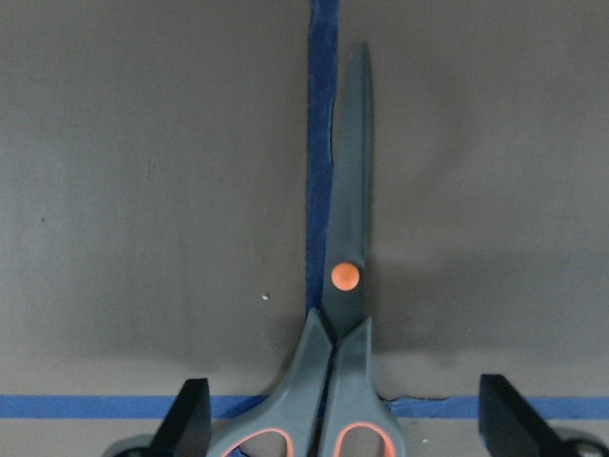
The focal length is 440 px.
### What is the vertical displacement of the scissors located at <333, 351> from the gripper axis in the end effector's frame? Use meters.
up by 0.008

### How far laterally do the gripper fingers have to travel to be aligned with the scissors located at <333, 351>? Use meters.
left by 0.002

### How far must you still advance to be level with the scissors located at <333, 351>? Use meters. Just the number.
0.015

